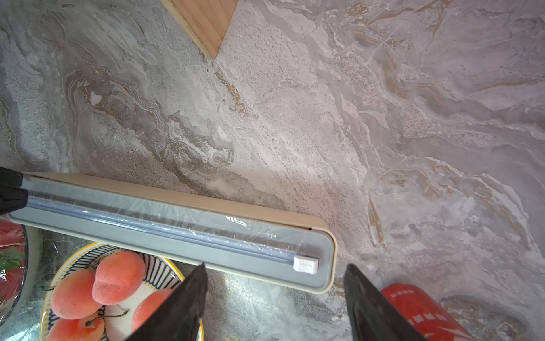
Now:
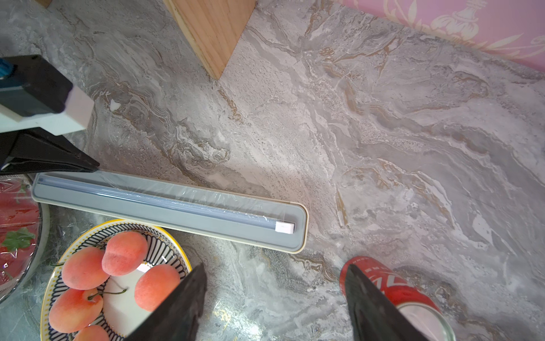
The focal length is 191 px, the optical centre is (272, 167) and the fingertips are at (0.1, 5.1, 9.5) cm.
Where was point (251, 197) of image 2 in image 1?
[261, 220]
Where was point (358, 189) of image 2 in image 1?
[398, 197]
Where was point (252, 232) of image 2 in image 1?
[264, 266]
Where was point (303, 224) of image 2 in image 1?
[330, 258]
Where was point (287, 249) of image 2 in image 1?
[311, 288]
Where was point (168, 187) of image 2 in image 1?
[159, 208]
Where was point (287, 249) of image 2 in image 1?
[310, 289]
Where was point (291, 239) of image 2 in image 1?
[315, 278]
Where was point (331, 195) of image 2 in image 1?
[361, 205]
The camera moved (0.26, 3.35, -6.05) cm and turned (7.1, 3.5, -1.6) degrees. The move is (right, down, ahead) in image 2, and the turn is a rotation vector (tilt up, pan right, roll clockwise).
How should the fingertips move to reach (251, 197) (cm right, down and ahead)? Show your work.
In image 1: (261, 220)
Lens distortion: small
With the camera's turn undone = (261, 220) rotated by (-7.1, -3.5, 1.6) degrees = (247, 246)
Disparity in y = 246 - 197 = 49 px
Pixels from centre = 246 - 167 = 79 px
Depth = (focal length * move down - pixels from centre * move ahead) / disparity = (191 * 3.35 - 79 * (-6.05)) / 49 = (639.85 - (-477.95)) / 49 = 1117.8 / 49 = 22.8 cm
Right of the camera ~ -2.6 cm
Down from the camera ~ 3.4 cm
From the fingertips = (right, down, depth) - fingertips = (-2.6, 3.4, 22.8) - (0.1, 5.1, 9.5) = (-2.7, -1.7, 13.3) cm
Would the fingertips close on that exact spot? no
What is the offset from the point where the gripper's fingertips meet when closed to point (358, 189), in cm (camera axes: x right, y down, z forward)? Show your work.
In image 1: (398, 197)
Lens distortion: small
With the camera's turn undone = (398, 197) rotated by (-7.1, -3.5, 1.6) degrees = (384, 224)
Disparity in y = 224 - 189 = 35 px
Pixels from centre = 224 - 167 = 57 px
Depth = (focal length * move down - pixels from centre * move ahead) / disparity = (191 * 3.35 - 57 * (-6.05)) / 35 = (639.85 - (-344.85)) / 35 = 984.7 / 35 = 28.1 cm
Right of the camera ~ 12.6 cm
Down from the camera ~ 3.0 cm
From the fingertips = (right, down, depth) - fingertips = (12.6, 3.0, 28.1) - (0.1, 5.1, 9.5) = (12.5, -2.1, 18.6) cm
Would the fingertips close on that exact spot? no
